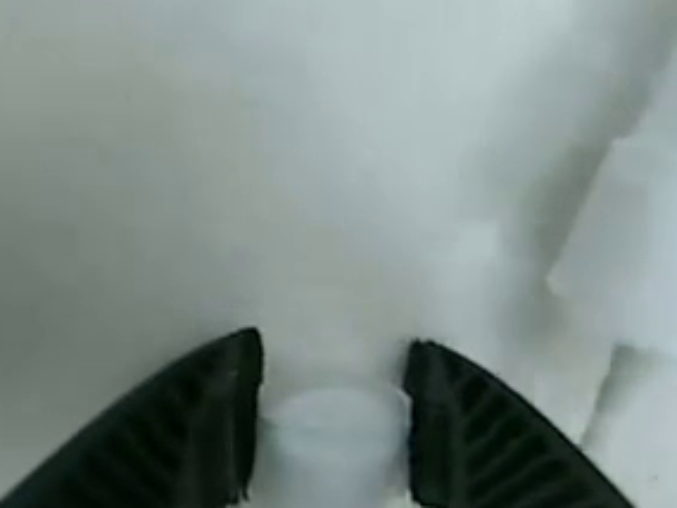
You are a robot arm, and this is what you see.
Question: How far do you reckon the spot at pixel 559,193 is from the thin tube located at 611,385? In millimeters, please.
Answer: Around 29 mm, point to point.

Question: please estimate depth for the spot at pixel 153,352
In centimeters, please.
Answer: Depth: 14.5 cm.

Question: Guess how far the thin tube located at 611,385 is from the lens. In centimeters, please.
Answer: Somewhere near 14.5 cm.

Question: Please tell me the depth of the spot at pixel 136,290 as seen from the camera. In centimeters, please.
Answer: Its depth is about 14.2 cm.

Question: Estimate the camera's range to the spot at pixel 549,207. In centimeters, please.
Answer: Close to 13.7 cm.

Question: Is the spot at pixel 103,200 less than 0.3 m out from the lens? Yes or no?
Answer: yes

